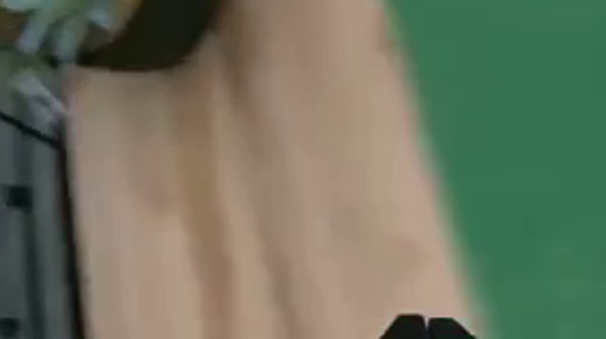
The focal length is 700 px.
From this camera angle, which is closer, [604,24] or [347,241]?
[604,24]

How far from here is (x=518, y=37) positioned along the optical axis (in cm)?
26.1

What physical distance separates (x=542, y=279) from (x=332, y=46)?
151 mm

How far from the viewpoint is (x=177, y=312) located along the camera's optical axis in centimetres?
36.3

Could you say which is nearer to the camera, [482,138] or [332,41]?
[482,138]

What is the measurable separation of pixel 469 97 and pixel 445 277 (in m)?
0.071

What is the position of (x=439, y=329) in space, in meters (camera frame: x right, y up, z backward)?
(0.020, -0.023, -0.098)

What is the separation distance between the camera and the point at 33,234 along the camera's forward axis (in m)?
2.019

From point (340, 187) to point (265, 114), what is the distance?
0.066 meters

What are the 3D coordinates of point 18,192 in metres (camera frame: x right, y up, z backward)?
(-0.834, -0.072, -2.131)

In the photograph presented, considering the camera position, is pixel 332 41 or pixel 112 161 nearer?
pixel 332 41

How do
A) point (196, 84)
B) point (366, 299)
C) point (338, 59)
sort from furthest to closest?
point (196, 84), point (338, 59), point (366, 299)

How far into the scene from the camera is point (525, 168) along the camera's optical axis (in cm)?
24.7

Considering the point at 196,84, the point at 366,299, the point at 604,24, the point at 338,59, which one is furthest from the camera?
the point at 196,84

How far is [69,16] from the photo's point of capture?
1.090 ft

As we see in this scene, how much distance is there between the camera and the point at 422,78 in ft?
0.944

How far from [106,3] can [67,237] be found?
0.178 m

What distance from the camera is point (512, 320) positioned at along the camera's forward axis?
0.778 ft

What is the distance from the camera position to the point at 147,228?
397 millimetres

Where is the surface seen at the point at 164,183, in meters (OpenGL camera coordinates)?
(-0.076, -0.009, -0.394)

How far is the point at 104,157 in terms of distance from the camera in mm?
443

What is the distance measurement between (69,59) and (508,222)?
8.57 inches
